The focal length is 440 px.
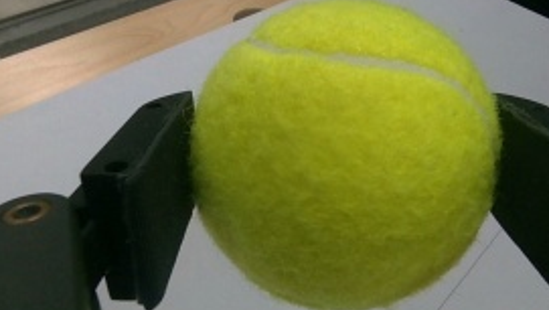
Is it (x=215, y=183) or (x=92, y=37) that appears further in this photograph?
(x=92, y=37)

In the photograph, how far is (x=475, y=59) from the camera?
0.414 metres

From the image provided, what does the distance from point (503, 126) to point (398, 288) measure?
4.4cm

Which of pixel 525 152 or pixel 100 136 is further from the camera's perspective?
pixel 100 136

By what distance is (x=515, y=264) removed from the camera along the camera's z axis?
258 mm

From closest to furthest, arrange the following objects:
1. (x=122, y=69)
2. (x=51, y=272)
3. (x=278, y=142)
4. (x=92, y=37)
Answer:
(x=51, y=272) < (x=278, y=142) < (x=122, y=69) < (x=92, y=37)

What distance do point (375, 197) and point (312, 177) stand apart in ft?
0.040

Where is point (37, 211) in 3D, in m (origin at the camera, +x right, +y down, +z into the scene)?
(-0.040, 0.010, 0.078)

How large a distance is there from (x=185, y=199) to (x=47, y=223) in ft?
0.107

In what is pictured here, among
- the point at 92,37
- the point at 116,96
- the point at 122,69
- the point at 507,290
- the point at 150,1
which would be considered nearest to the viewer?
the point at 507,290

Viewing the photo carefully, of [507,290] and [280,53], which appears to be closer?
[280,53]

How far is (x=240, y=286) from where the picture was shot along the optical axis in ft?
0.791

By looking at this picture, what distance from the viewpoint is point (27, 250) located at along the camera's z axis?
6.8 cm

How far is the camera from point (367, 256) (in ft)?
0.274

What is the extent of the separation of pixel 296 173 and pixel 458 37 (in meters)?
0.423

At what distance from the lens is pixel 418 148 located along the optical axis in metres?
0.080

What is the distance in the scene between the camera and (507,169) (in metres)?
0.096

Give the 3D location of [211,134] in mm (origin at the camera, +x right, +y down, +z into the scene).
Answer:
(-13, -4, 94)

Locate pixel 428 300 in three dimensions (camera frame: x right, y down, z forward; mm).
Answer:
(87, 82, 239)

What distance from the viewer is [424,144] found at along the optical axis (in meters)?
0.080

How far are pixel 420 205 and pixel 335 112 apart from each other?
2.4cm

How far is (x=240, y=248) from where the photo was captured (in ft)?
0.314

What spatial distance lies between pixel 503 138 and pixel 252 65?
0.193 ft
